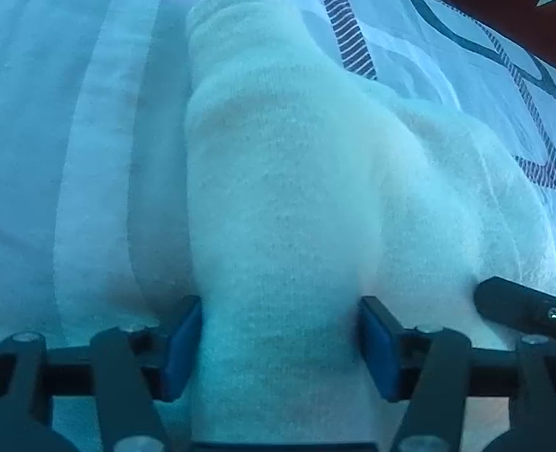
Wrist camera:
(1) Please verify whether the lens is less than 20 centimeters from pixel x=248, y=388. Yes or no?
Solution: Yes
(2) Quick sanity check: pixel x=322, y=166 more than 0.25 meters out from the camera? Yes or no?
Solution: No
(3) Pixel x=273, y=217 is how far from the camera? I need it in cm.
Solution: It's about 14.0 centimeters away.
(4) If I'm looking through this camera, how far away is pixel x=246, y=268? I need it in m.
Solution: Depth: 0.134 meters.
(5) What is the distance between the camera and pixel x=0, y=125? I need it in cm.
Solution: About 15.4 centimeters.
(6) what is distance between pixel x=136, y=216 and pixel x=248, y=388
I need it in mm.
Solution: About 77 millimeters apart.
